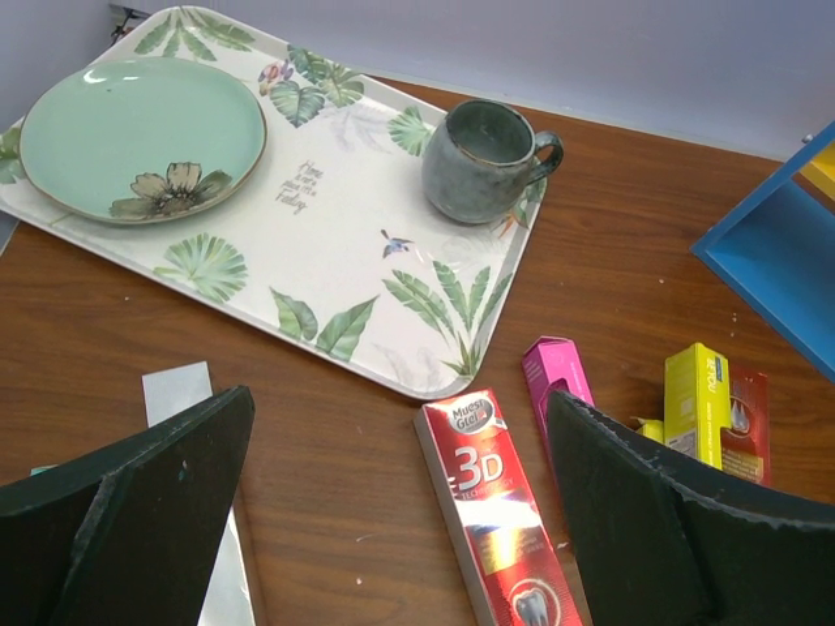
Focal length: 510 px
If the robot picked up the green plate at pixel (144, 140), it would carry it to the red carton at pixel (517, 587) by moving it to the right in the frame.
If the green plate at pixel (144, 140) were picked up and set down at the pink carton at pixel (552, 365), it would have traveled across the image to the right.
Sliding the pink carton at pixel (552, 365) over to the green plate at pixel (144, 140) would move it in the image in this vertical direction: up.
Along the image's vertical axis, the pink carton at pixel (552, 365) is displaced from the grey mug in this direction: down.
If the green plate at pixel (144, 140) were picked up and set down at the grey mug, it would have traveled across the image to the right.
